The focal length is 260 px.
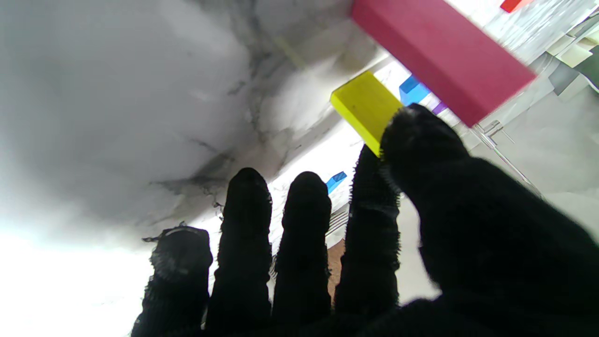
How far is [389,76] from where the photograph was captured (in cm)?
12.7

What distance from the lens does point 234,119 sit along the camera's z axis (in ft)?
0.255

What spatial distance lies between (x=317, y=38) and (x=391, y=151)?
0.038m

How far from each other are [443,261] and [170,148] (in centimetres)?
7.3

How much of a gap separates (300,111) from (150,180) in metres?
0.057

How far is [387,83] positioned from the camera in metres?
0.133

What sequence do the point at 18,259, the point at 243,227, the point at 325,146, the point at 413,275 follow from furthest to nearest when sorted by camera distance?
the point at 413,275, the point at 325,146, the point at 243,227, the point at 18,259

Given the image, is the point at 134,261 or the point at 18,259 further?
the point at 134,261

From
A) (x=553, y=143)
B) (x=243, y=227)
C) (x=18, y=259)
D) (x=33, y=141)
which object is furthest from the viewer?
(x=553, y=143)

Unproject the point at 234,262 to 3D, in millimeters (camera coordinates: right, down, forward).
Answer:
(-22, 35, 98)

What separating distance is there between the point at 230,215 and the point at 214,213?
1.36 inches

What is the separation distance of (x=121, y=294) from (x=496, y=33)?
30.7 centimetres

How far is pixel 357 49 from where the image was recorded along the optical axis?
0.289ft

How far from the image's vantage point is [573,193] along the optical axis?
70.3cm

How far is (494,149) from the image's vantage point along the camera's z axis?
0.746 metres

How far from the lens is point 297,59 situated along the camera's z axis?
0.073m

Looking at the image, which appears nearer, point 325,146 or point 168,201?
point 168,201

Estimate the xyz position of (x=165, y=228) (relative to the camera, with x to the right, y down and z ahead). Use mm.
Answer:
(-55, 24, 110)

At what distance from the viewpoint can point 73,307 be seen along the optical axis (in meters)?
0.118

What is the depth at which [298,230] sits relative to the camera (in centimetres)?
11.5

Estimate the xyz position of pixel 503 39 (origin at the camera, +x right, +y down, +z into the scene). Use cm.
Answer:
(18.2, -11.5, 21.8)

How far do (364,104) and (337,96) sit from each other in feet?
0.036

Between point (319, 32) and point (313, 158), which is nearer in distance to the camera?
point (319, 32)
